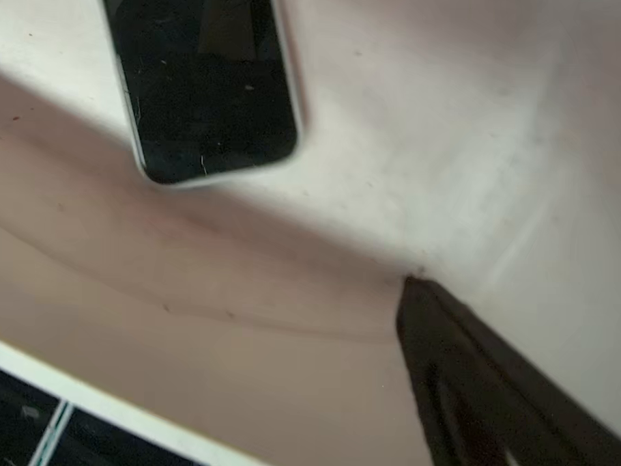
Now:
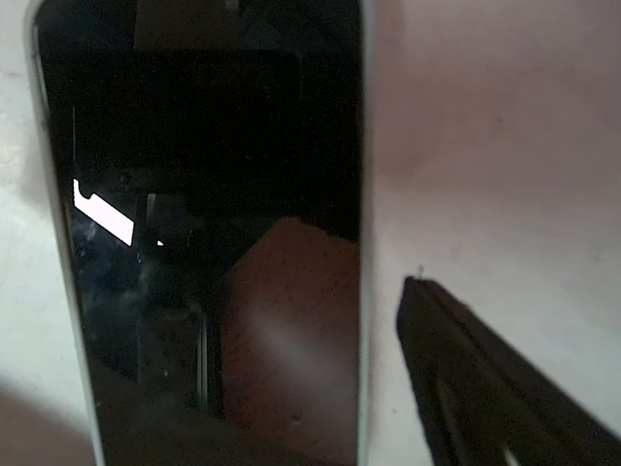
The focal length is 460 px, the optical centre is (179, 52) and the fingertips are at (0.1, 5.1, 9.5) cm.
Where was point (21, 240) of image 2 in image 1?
[73, 1]
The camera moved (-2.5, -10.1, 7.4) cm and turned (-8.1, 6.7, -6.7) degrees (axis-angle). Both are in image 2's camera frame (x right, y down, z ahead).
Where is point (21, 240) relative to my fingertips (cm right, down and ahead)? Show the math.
Match in image 1: (73, 1)
Lens distortion: small
With the camera's turn undone = (73, 1) rotated by (8.1, -6.7, 6.7) degrees = (22, -85)
Parallax in y = -85 − 240 = -325 px
Pixels from centre = -85 − 52 = -137 px
Depth = (focal length × move down − pixels from centre × move ahead) ÷ parallax = (460 × (-10.1) − (-137) × 7.4) ÷ (-325) = (-4646 − (-1013.8)) ÷ (-325) = -3632.2 ÷ (-325) = 11.2 cm
Right of the camera ≈ -3.9 cm
Down from the camera ≈ 4.3 cm
From the fingertips = (right, down, depth) − fingertips = (-3.9, 4.3, 11.2) − (0.1, 5.1, 9.5) = (-4.0, -0.8, 1.7) cm
Between the fingers? no
